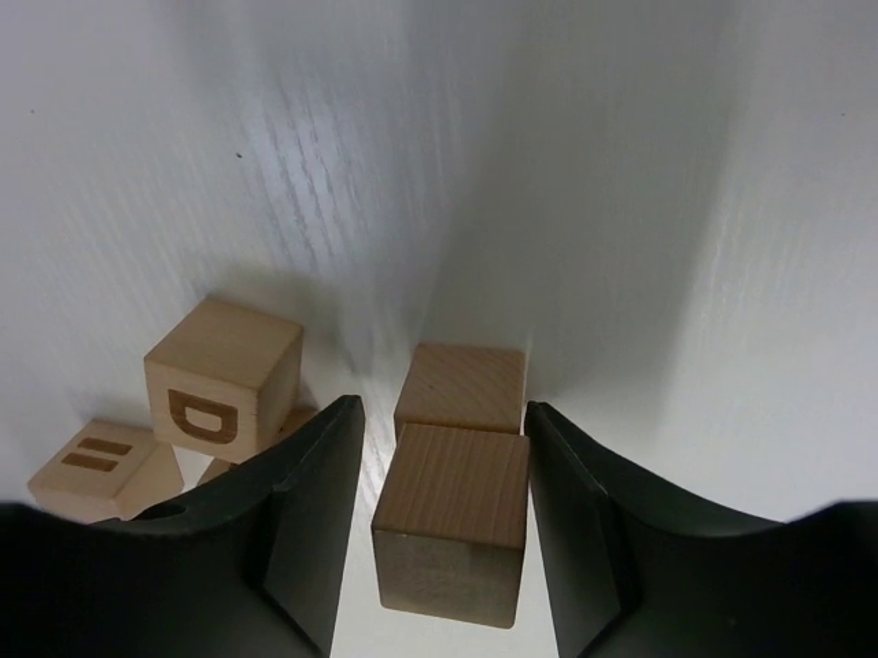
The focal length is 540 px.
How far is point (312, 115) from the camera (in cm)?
11.6
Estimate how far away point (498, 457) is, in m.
0.115
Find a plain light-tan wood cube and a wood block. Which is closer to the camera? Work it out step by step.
Plain light-tan wood cube: pixel (449, 521), depth ≈ 10.3 cm
Wood block: pixel (458, 387), depth ≈ 13.2 cm
Compare the depths: 10.3 < 13.2
Closer: plain light-tan wood cube
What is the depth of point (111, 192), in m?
0.135
